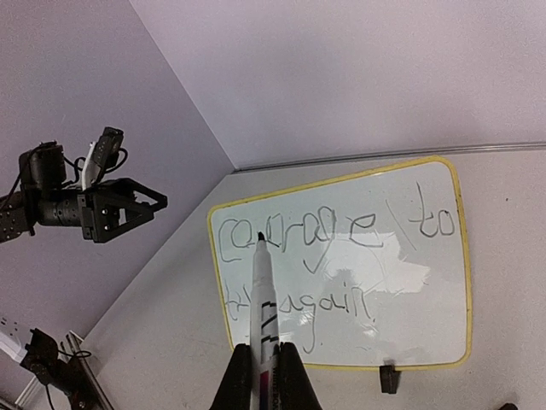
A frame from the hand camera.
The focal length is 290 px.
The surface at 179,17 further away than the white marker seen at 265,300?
yes
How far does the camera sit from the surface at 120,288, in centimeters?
approx. 74.1 cm
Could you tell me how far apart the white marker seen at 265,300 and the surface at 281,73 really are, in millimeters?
approx. 669 mm
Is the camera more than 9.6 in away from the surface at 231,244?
yes
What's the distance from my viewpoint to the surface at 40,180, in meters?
approx. 0.327 m
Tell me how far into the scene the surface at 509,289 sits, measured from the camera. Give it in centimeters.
approx. 26.0 cm
